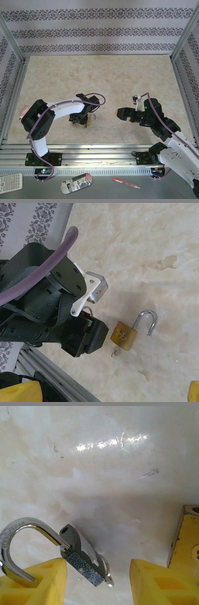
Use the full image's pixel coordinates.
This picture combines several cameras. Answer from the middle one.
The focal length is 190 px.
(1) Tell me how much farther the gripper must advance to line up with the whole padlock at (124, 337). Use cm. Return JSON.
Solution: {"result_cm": 21.7}
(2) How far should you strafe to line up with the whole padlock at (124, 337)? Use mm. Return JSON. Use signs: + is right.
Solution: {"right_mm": 19}
